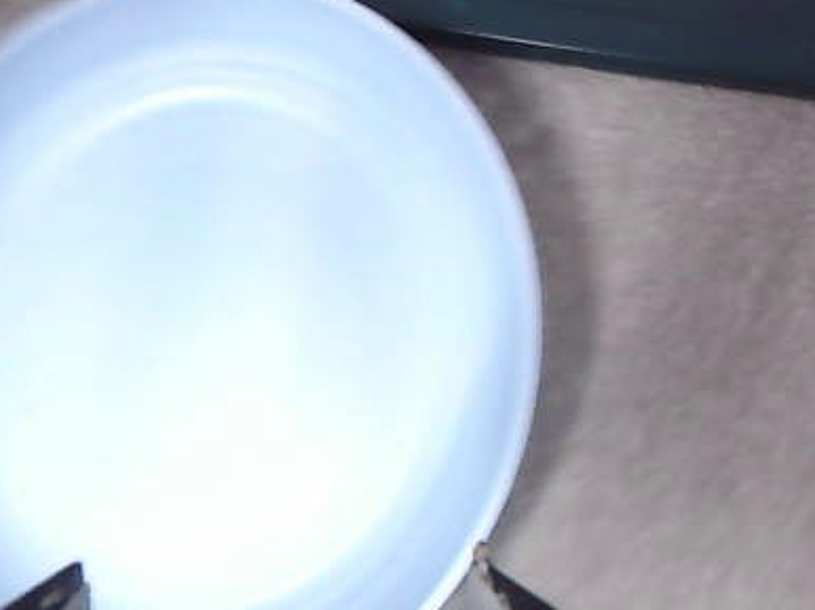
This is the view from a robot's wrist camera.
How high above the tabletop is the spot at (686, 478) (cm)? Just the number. 0.0
